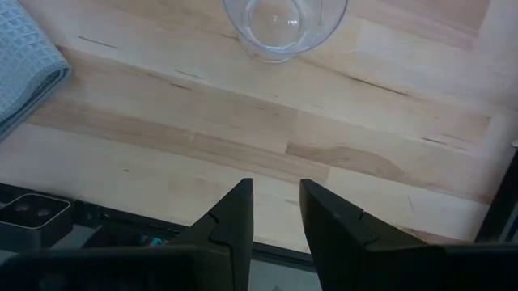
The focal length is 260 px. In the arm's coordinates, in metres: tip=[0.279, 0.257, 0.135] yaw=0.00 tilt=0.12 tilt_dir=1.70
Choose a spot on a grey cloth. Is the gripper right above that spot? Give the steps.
Grey cloth: at (35, 68)
Spot straight below the gripper: (271, 128)
Gap right in the picture ≈ -0.190 m
Gap up in the picture ≈ 0.054 m
Picture right, in the arm's axes = (cos(yaw), sin(yaw)) = (cos(0.00), sin(0.00)) = (1.000, 0.000)
Picture up, in the arm's axes = (-sin(yaw), cos(yaw)) = (0.000, 1.000)
Move = gap right × picture right + gap up × picture up = -0.190 × (1.000, 0.000) + 0.054 × (0.000, 1.000) = (-0.190, 0.054) m
Target = tip + move = (0.279, 0.257) + (-0.190, 0.054) = (0.089, 0.311) m
Distance to move = √((-0.190)² + 0.054²) = 0.198 m
Lined up (within 0.02 m)? 0.198 ≥ 0.02, so no
